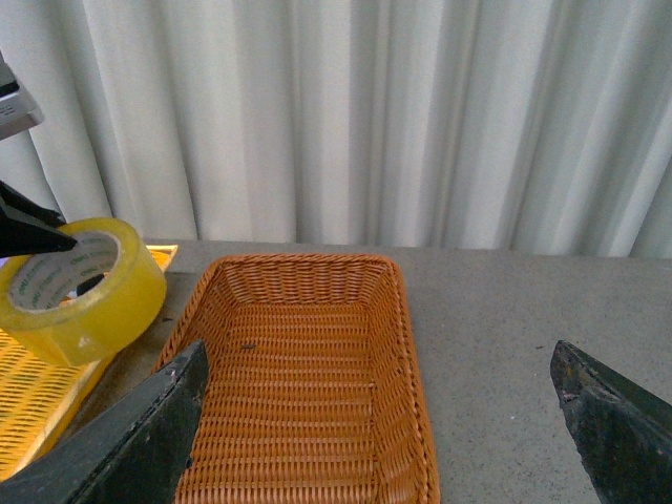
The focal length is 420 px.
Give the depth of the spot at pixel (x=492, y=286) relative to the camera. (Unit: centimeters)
That's 62.2 centimeters.

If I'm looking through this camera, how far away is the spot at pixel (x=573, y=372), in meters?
Depth: 0.091 meters.

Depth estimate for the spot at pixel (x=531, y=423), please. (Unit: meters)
About 0.409 meters.

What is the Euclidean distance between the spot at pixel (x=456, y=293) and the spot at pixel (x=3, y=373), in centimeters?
About 56.3 centimeters apart.

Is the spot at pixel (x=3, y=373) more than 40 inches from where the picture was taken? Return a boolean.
False

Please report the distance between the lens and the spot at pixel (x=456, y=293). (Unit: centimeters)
The depth is 60.4 centimeters.

